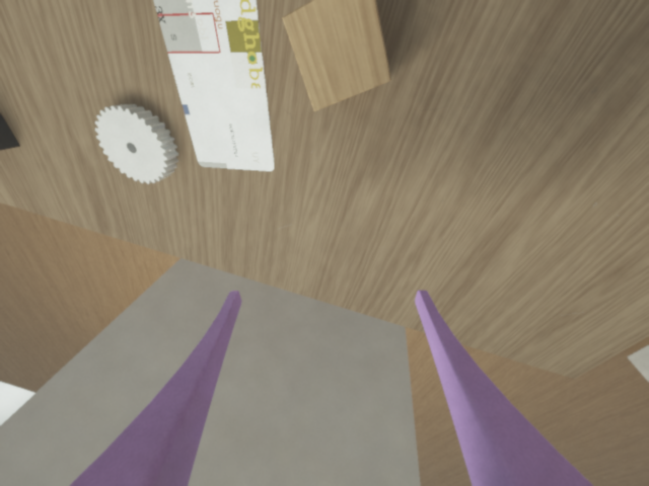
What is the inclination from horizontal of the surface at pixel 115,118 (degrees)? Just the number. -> 0
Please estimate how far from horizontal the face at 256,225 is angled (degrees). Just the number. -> 0
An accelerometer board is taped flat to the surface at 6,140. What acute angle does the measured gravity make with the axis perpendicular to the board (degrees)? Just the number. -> 90
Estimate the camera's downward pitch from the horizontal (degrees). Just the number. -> 54
